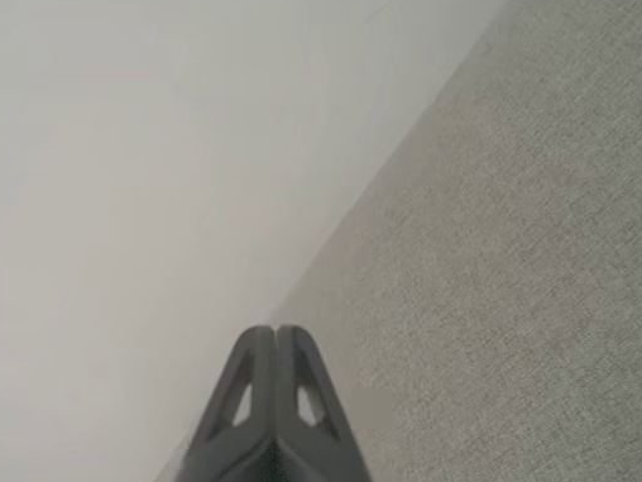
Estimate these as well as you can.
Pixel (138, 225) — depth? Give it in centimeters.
Its depth is about 67.4 centimetres.
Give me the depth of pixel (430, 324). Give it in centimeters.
Its depth is about 29.4 centimetres.
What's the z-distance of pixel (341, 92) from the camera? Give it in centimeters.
It's about 61.9 centimetres away.
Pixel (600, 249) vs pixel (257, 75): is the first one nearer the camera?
Yes
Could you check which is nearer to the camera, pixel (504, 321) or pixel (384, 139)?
Pixel (504, 321).
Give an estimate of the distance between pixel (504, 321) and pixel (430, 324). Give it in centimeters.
roughly 4.9 centimetres
